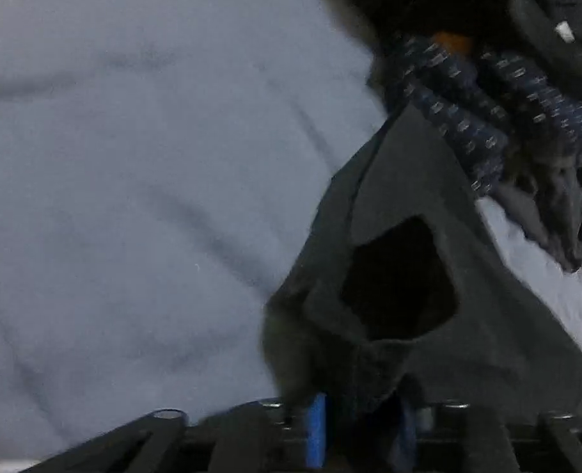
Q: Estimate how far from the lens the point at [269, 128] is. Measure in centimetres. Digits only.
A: 19
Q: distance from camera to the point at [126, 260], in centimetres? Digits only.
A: 12
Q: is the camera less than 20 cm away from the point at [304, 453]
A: Yes
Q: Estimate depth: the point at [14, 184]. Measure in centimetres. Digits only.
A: 11
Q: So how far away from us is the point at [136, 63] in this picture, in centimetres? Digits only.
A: 15
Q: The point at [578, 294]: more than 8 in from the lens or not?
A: Yes
